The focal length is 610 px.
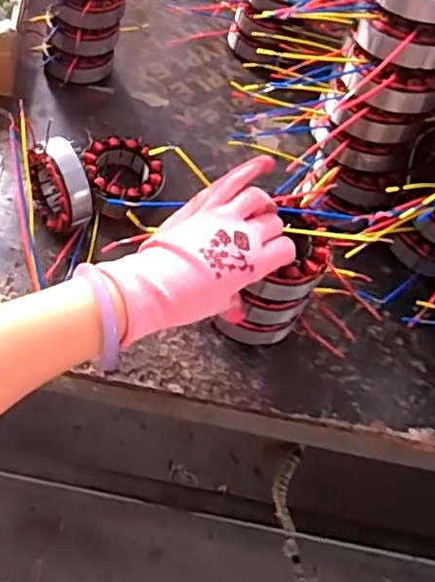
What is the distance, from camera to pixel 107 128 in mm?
663

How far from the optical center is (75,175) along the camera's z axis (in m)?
0.522

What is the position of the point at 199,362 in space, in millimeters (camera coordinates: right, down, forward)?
(-18, 58, 548)

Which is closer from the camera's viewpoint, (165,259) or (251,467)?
(165,259)

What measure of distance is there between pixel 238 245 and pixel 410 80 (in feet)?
0.726

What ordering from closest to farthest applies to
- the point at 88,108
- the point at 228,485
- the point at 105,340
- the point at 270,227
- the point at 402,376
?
the point at 105,340 → the point at 270,227 → the point at 402,376 → the point at 88,108 → the point at 228,485

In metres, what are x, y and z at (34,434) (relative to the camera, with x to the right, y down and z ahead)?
(-0.296, 0.224, 1.000)

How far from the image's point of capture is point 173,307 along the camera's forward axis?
16.45 inches

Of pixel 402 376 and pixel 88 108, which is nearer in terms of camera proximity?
pixel 402 376

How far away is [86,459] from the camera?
1031 mm

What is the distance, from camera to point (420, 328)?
62.3 centimetres

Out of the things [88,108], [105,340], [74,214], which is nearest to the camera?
[105,340]

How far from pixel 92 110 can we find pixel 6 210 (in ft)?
0.575

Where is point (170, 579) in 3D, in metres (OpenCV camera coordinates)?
(-0.077, 0.411, 0.987)

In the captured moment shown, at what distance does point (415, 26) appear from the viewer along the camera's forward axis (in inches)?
19.34

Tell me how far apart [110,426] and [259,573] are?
30.0 cm

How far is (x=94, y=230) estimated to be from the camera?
0.588 m

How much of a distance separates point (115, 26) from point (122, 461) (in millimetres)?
697

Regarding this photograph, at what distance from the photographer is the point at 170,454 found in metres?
1.074

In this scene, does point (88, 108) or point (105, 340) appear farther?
point (88, 108)

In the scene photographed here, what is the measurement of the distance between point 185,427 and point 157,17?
26.55 inches

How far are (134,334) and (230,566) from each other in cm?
70.9

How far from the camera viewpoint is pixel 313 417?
54.9 centimetres
